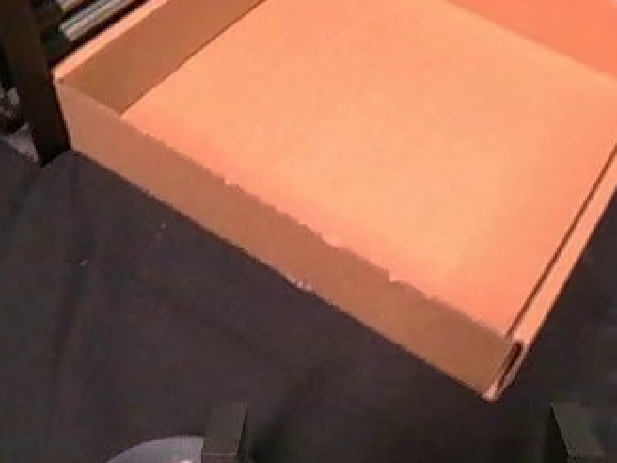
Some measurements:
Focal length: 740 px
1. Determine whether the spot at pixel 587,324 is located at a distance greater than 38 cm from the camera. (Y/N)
N
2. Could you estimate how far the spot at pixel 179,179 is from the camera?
28.0 cm
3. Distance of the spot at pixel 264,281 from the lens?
27.7 cm
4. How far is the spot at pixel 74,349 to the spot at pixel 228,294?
5.5 cm
